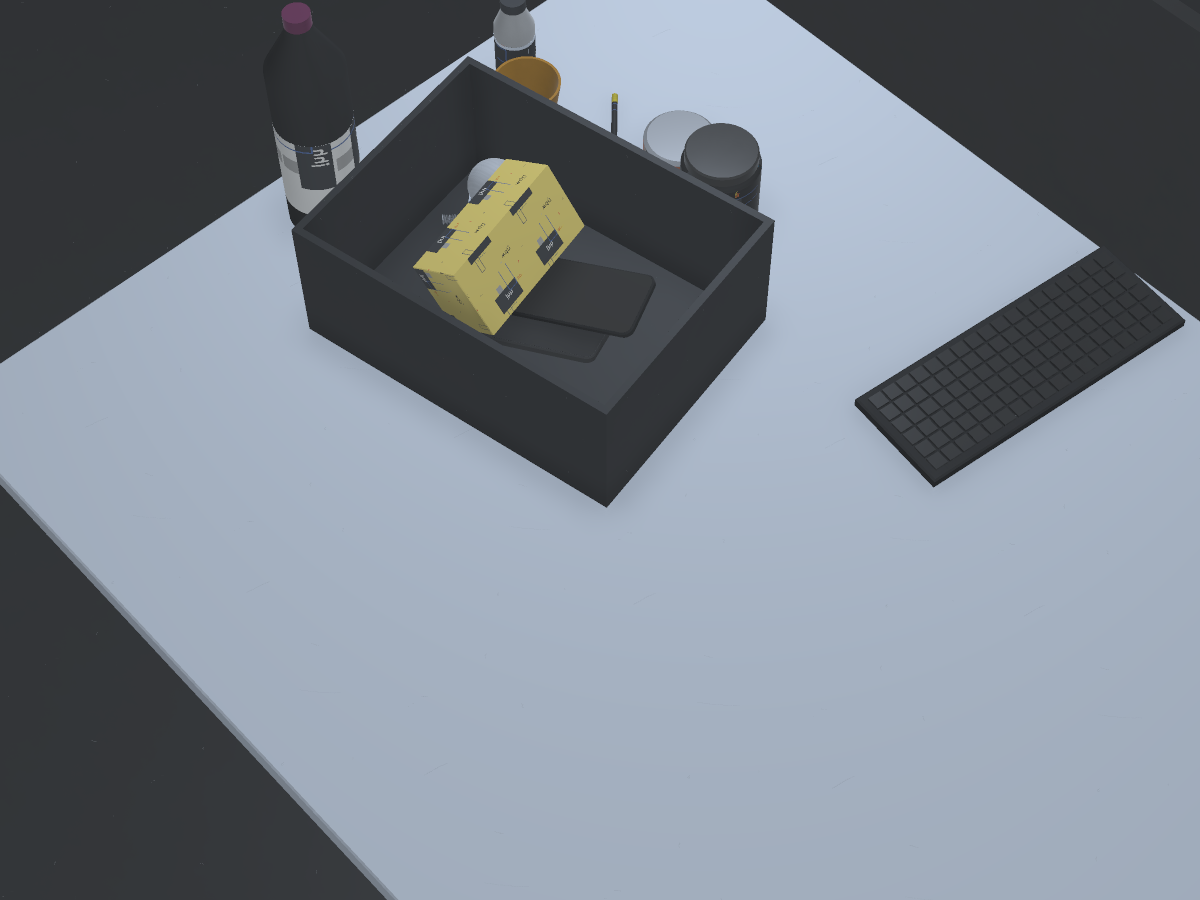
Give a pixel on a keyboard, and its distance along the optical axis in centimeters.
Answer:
[1018, 365], 242.6 centimeters

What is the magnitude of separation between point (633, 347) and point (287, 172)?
424 mm

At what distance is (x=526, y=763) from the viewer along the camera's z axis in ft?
7.17

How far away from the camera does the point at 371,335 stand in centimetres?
239.8

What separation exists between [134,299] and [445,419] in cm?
38.6

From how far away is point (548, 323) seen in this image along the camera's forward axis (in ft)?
7.71

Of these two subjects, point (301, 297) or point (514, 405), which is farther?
point (301, 297)

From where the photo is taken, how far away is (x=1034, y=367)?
7.962 ft

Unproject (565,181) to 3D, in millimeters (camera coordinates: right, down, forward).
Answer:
(-38, -299, 2516)

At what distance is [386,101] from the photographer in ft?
12.42

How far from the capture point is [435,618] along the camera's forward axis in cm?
227.6

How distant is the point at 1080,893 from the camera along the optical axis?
2.11 meters

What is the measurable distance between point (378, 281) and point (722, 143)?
0.43 m

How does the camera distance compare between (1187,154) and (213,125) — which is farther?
(213,125)

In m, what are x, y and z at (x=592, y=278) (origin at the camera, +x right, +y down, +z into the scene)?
(-0.008, -0.178, 2.343)

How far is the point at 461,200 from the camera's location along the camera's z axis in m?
2.58

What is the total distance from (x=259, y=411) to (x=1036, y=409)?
827 mm

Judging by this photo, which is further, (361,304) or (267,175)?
(267,175)

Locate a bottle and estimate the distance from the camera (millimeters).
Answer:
(309, 111), 2374 millimeters
